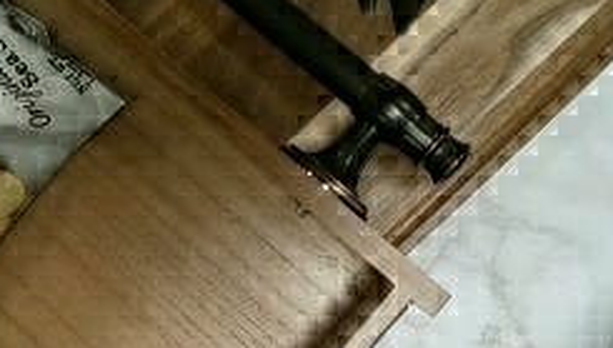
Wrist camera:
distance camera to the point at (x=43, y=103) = 38.2 cm.
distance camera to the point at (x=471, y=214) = 44.7 cm.
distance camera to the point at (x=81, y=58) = 42.3 cm.
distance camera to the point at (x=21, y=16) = 40.8 cm.
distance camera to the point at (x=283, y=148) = 35.0 cm.
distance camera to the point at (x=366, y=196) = 43.4 cm.
